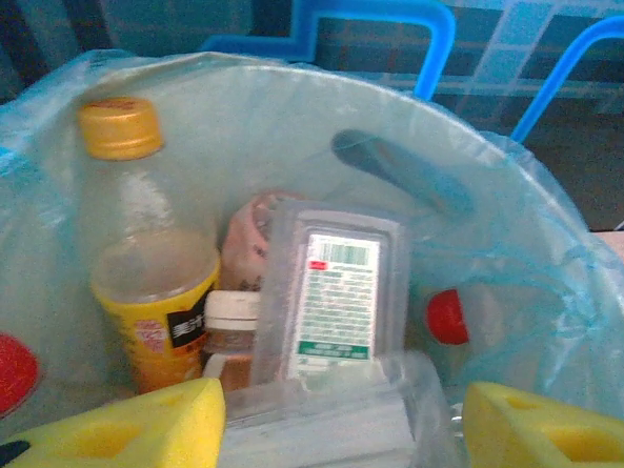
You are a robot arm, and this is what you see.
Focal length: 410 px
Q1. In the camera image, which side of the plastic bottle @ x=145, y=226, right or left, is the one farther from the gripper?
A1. left

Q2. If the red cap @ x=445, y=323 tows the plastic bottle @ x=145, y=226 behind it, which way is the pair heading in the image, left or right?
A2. right

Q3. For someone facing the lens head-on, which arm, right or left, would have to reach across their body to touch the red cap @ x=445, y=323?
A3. right

